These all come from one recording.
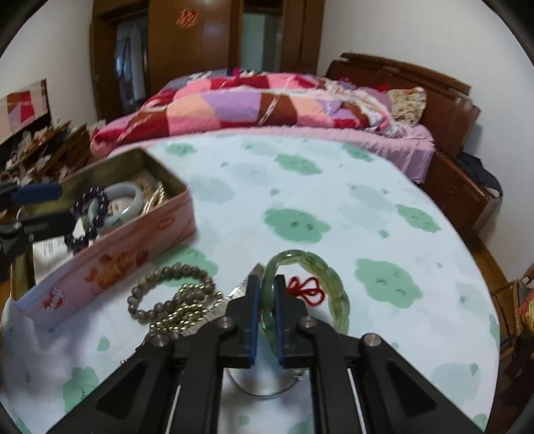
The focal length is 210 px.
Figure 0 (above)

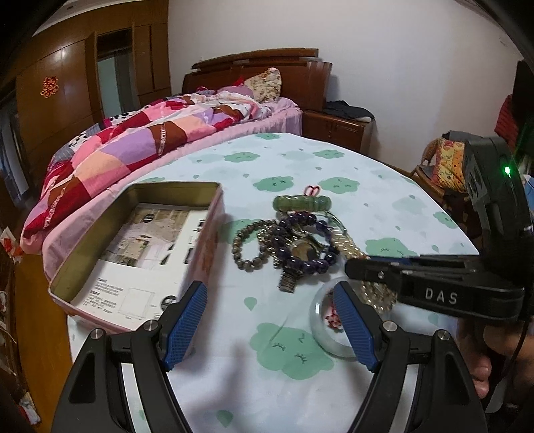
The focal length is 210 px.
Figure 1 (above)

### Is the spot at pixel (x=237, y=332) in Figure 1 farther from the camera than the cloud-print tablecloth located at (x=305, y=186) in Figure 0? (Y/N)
N

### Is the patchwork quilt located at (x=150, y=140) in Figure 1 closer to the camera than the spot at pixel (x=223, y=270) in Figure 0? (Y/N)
N

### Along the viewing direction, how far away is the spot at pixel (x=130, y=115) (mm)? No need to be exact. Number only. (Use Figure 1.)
1470

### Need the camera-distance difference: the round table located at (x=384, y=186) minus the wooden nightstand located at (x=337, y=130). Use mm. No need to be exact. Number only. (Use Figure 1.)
-1086

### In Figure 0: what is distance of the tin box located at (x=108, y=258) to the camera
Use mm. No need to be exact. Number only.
127

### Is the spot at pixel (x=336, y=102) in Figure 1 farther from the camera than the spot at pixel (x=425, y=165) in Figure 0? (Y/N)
Y

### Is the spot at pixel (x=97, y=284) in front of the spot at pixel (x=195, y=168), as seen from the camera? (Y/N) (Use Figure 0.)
Y

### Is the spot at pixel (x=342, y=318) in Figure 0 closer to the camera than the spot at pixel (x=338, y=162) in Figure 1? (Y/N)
Y

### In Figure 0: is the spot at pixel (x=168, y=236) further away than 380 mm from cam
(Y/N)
N

